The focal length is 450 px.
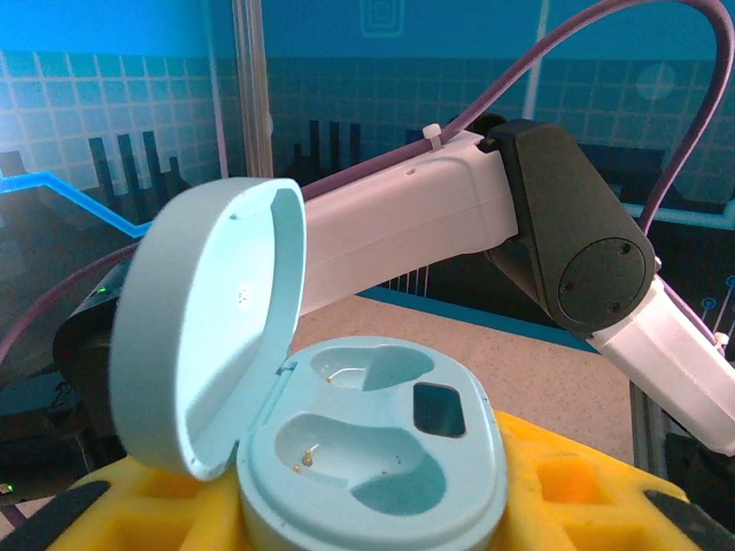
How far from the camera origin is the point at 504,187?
8.59 inches

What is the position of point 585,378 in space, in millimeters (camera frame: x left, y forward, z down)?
(-302, 616, 143)

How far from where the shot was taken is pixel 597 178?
210 millimetres

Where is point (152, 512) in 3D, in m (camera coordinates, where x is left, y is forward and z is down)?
(0.030, 0.062, 0.033)

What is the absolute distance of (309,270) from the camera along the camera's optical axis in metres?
0.227

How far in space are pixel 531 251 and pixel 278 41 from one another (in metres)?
0.742

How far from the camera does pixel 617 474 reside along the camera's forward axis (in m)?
0.070

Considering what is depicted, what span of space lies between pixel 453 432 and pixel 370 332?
64.2 centimetres

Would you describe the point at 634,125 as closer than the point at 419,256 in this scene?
No

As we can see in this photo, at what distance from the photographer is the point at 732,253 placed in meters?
0.600

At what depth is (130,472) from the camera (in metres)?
0.071

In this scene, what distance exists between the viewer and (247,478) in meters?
0.067

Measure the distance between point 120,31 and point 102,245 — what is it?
11.91 inches

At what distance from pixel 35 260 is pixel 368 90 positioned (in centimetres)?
55.6

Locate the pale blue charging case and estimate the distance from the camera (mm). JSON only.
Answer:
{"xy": [379, 459], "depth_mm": 74}

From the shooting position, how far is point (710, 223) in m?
0.600

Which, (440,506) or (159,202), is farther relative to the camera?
(159,202)

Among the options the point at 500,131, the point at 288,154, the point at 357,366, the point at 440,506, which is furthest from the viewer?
the point at 288,154
